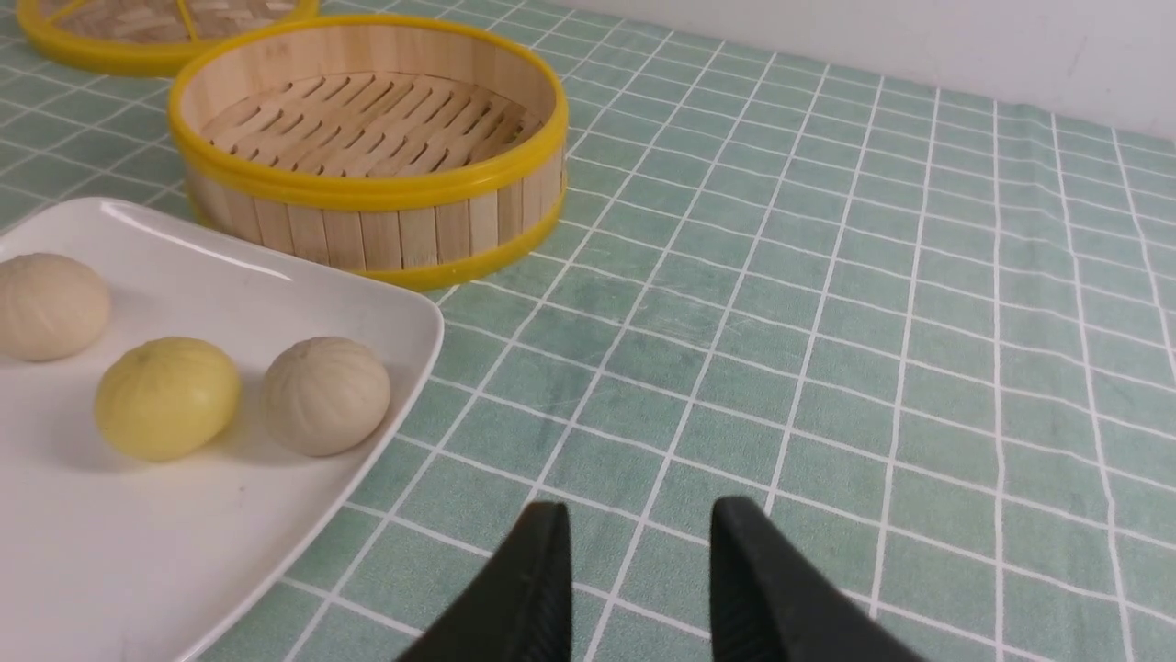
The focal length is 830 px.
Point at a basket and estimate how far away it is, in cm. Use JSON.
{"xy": [369, 127], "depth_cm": 52.9}
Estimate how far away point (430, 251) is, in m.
0.436
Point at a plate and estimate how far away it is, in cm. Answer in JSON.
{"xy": [149, 548], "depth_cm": 31.4}
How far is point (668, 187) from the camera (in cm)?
55.5
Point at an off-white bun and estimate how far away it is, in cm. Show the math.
Location: (55, 295)
Edge pixels: (55, 255), (55, 359)
Size in the image = 359 − 255 = 104 px
True size ≈ 4.7 cm
Depth = focal length × true size / size in the image = 830 × 4.7 / 104 = 37.5 cm
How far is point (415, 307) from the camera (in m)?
0.398
